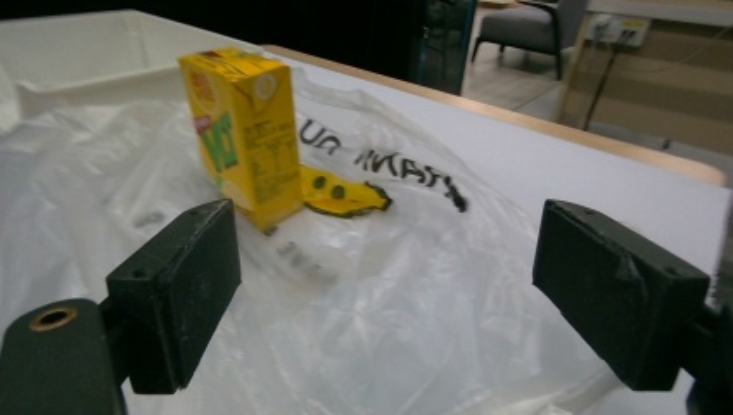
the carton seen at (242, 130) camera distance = 22 cm.
